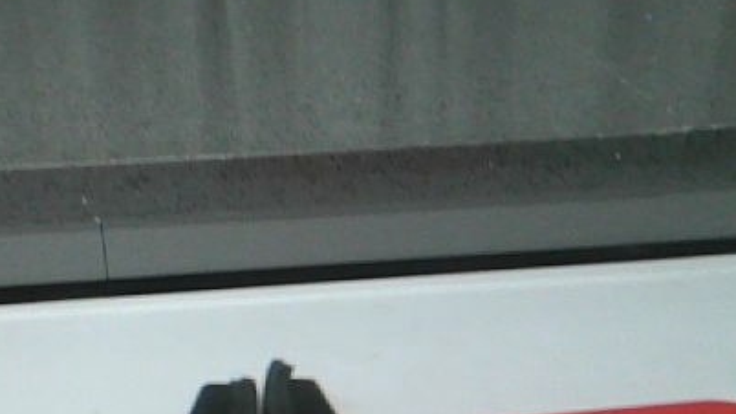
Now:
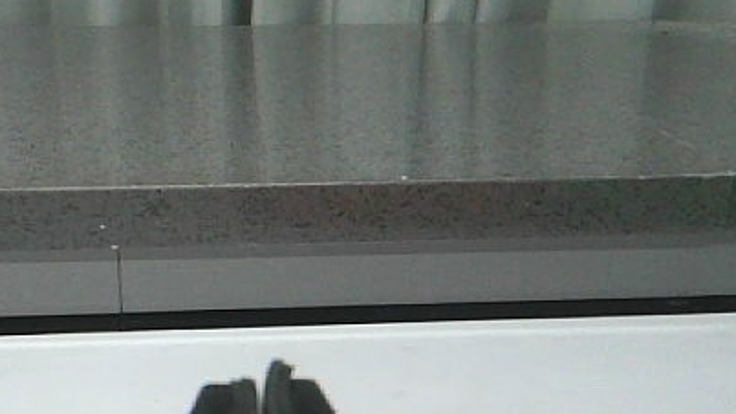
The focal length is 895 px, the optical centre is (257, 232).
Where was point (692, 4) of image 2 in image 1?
out of view
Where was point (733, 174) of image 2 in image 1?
[687, 129]
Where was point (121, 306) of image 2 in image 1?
[107, 273]
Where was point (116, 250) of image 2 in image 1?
[99, 221]
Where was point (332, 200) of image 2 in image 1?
[306, 168]
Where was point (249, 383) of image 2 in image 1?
on the gripper
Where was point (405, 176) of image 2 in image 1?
[375, 142]
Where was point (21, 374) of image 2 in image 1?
[15, 346]
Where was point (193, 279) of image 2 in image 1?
[174, 245]
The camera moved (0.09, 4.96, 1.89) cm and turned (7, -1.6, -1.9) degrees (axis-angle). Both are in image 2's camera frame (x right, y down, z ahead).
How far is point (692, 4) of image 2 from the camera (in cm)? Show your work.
Same point in image 1: out of view, so can't triangulate
Depth: about 118.3 cm
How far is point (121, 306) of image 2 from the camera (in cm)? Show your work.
Same point in image 1: (107, 273)
Lens distortion: small
Without the rotation = (107, 273) rotated by (-7, 1.6, 1.9) degrees = (128, 379)
Parallax in y = 379 - 306 = 73 px
Pixels from centre = 379 - 232 = 147 px
Depth = (focal length * move down - pixels from centre * move ahead) / parallax = (895 * 4.96 - 147 * 1.89) / 73 = (4439.2 - 277.83) / 73 = 4161.37 / 73 = 57.0 cm
